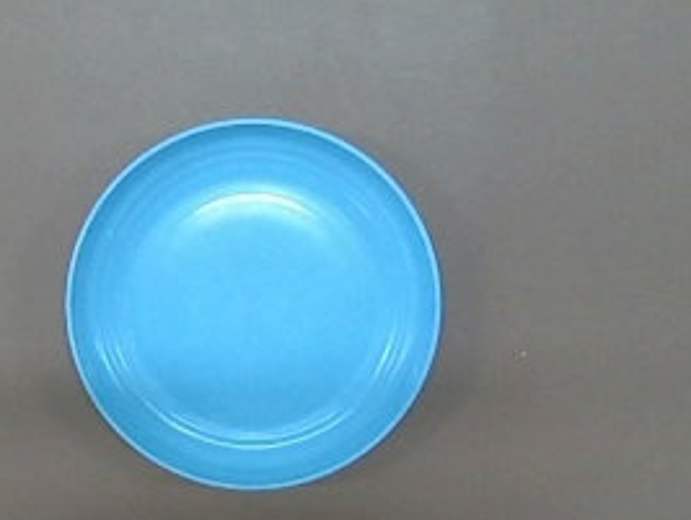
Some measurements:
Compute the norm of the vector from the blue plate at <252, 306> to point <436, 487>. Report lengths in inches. It's about 5.9 inches.
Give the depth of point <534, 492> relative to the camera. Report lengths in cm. About 57.8 centimeters.
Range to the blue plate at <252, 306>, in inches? Roughly 21.4 inches from the viewpoint.
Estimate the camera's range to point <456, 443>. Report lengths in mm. 571 millimeters from the camera.
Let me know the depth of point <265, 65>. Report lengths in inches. The camera is 21.3 inches from point <265, 65>.
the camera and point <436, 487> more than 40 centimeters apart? Yes
